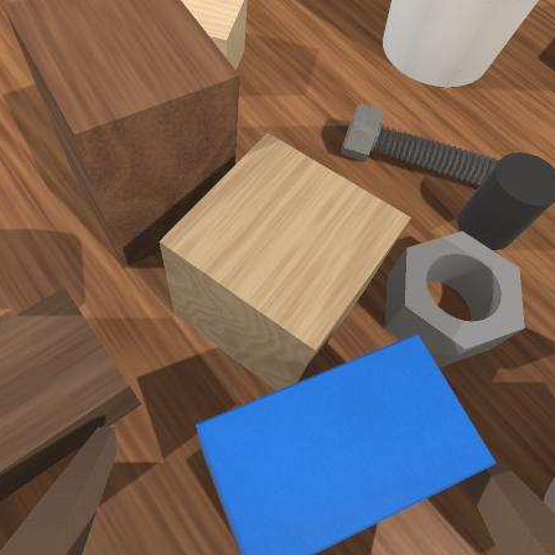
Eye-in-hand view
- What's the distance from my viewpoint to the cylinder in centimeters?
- About 16.2 cm
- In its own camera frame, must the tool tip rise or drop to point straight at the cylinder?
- Up
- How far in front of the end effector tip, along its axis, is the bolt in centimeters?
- About 9.8 cm
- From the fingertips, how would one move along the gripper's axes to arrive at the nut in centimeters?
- Right: 6.9 cm / up: 2.6 cm / forward: 5.6 cm
